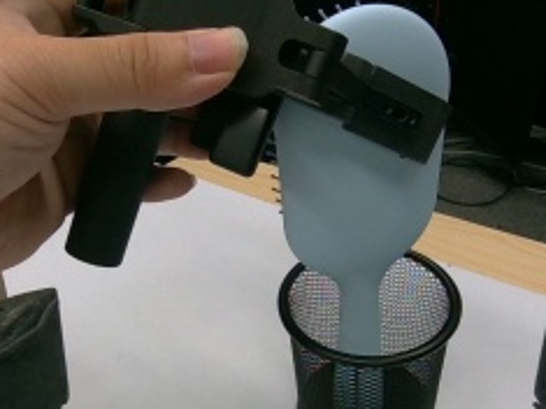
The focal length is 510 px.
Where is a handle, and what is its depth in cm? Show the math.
Pixel: (131, 131)
Edge pixels: (86, 174), (143, 194)
Size in pixels = sqrt((143 - 86)^2 + (194 - 174)^2) = 60 px
Actual size: about 2.3 cm
Distance from the camera = focal length * actual size / size in pixels = 510 * 2.3 / 60 = 19.6 cm
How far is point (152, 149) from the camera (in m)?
0.197
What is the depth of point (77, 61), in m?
0.137
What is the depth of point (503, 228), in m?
1.514
